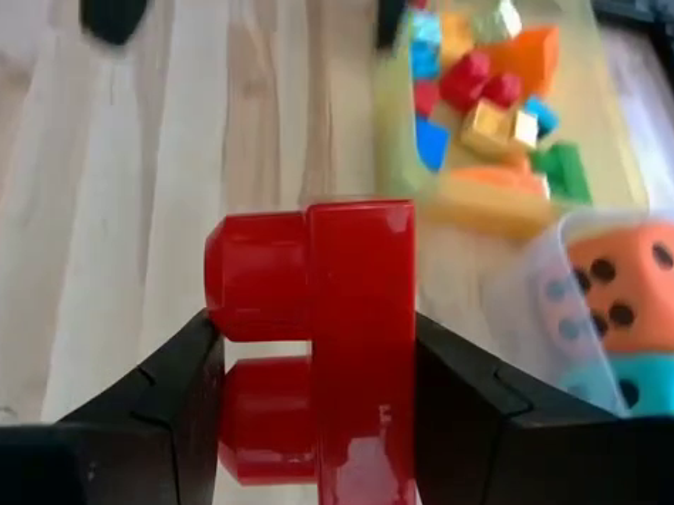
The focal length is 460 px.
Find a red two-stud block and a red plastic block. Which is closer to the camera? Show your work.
Red two-stud block: at (462, 83), depth ≈ 38.7 cm
Red plastic block: at (307, 270), depth ≈ 8.3 cm
Comparison: 8.3 < 38.7
Closer to the camera: red plastic block
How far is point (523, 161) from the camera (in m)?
0.367
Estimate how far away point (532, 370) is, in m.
0.292
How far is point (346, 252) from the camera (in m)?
0.080
